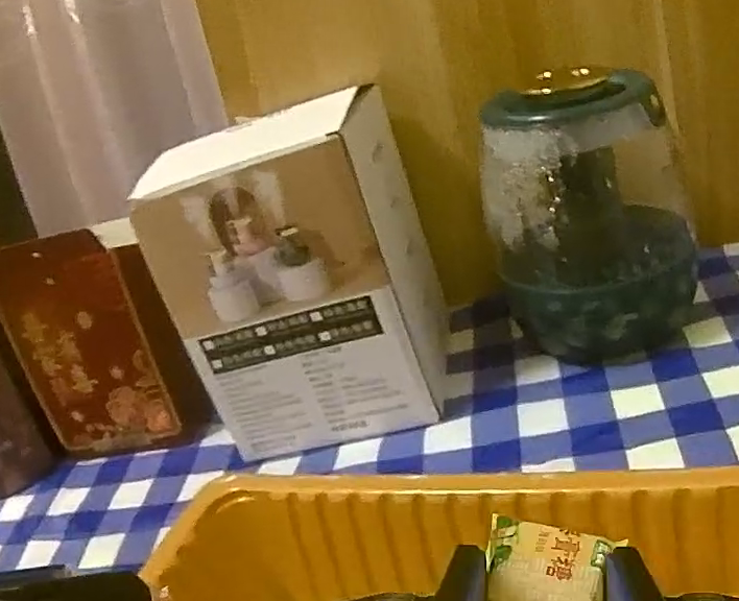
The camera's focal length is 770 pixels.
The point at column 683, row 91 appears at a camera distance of 50 cm.
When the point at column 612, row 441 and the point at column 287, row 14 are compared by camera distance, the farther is the point at column 287, row 14.
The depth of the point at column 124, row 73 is 139 cm.
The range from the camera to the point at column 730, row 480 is 25 cm.
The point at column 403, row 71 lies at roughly 51 cm from the camera.
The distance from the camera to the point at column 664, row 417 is 40 cm.
